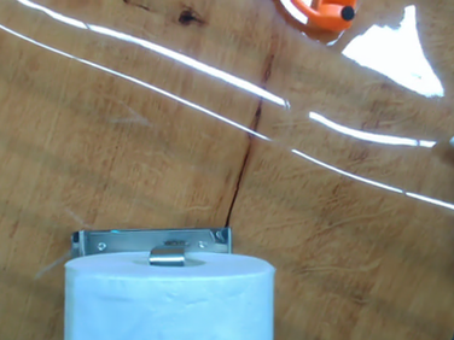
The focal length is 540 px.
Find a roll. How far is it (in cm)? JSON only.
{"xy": [167, 323], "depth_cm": 23.6}
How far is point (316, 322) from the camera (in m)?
0.361
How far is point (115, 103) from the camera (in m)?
0.354
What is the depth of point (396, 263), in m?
0.364
